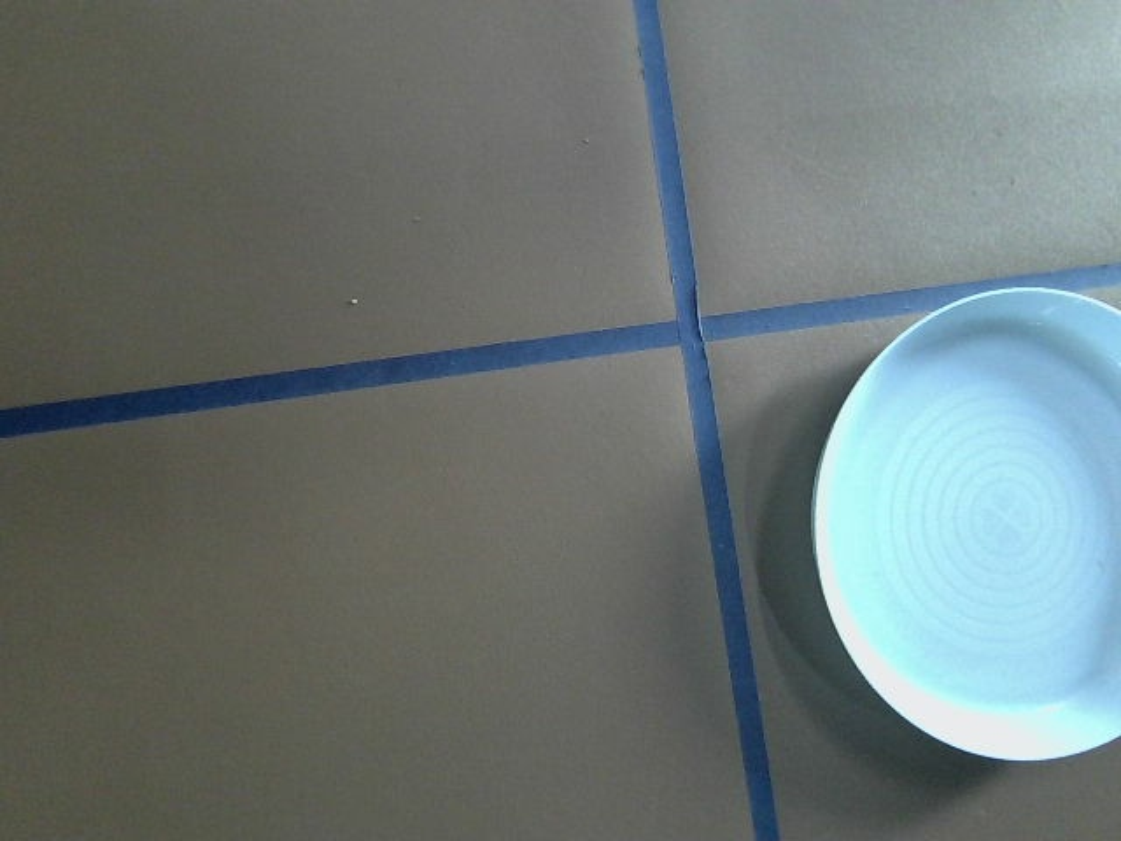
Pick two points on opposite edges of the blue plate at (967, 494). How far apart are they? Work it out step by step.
Real size ≈ 18.0 cm
Edges: (967, 298), (967, 750)
Apparent size = 750 − 298 = 452 px
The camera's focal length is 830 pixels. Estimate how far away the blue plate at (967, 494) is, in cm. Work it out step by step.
Depth = focal length × real size ÷ apparent size = 830 × 18.0 ÷ 452 = 33.1 cm
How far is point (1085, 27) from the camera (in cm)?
35.8
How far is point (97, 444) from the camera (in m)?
0.298
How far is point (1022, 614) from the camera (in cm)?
34.3
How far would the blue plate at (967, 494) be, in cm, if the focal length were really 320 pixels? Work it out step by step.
Depth = focal length × real size ÷ apparent size = 320 × 18.0 ÷ 452 = 12.7 cm
